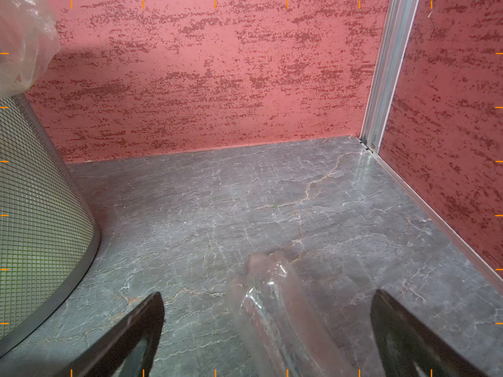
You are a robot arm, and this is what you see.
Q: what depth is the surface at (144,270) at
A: 24.9cm
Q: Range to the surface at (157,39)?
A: 36.3cm
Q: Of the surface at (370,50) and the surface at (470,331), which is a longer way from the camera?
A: the surface at (370,50)
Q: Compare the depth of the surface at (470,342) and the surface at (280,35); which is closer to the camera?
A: the surface at (470,342)
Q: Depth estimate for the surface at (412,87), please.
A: 35.0cm
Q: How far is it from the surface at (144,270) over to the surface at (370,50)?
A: 50.0cm
